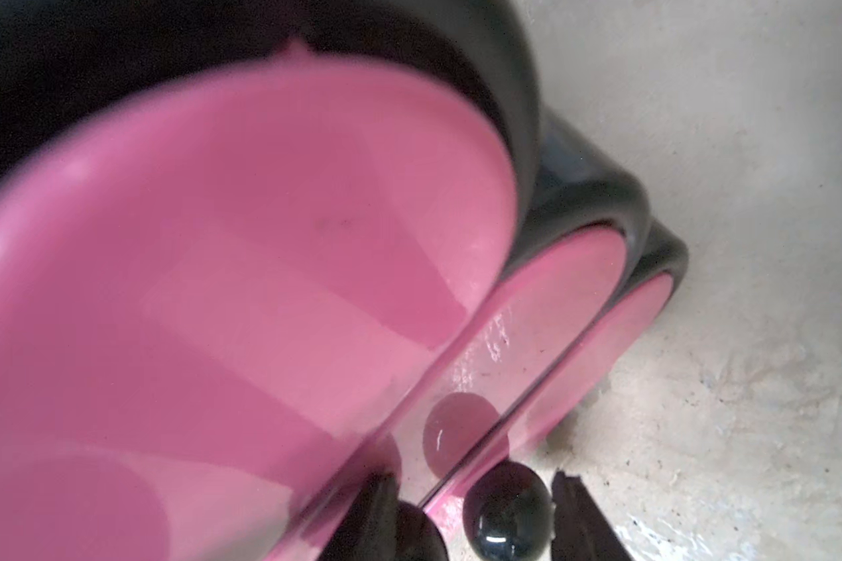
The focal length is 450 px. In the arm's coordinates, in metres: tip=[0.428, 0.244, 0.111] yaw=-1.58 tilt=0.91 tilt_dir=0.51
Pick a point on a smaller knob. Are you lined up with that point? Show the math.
Smaller knob: at (508, 512)
Spot straight below the gripper: (608, 457)
Offset right in the image: about -0.019 m
Offset up in the image: about -0.012 m
Image right, in the arm's axes = (cos(yaw), sin(yaw)) = (cos(-1.58), sin(-1.58)) = (-0.009, -1.000)
Image up, in the arm's axes = (-sin(yaw), cos(yaw)) = (1.000, -0.009)
Move = offset right * image right + offset up * image up = -0.019 * (-0.009, -1.000) + (-0.012) * (1.000, -0.009) = (-0.012, 0.019) m
Target = tip + move = (0.428, 0.244) + (-0.012, 0.019) = (0.416, 0.263) m
Distance to move = sqrt((-0.012)^2 + 0.019^2) = 0.022 m
Lined up (within 0.02 m)? 0.022 >= 0.02, so no
